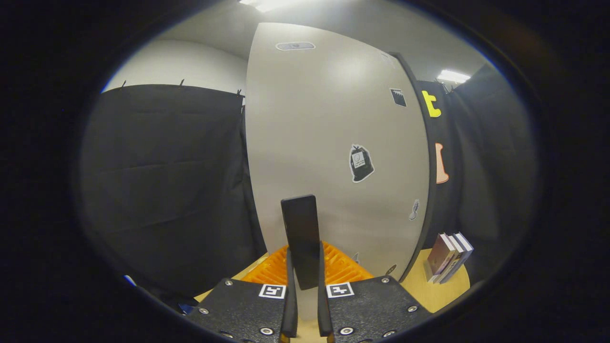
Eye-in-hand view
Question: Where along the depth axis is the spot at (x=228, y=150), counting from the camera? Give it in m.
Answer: Estimated at 1.108 metres.

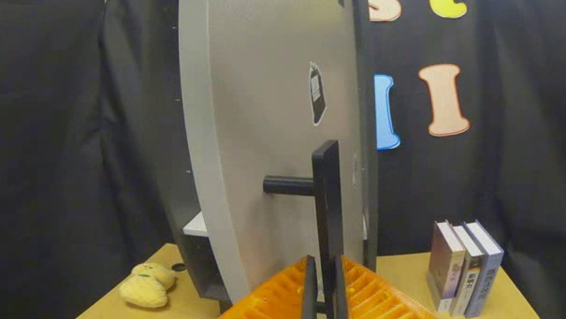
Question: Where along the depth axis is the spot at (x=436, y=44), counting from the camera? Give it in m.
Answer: Estimated at 1.077 metres.

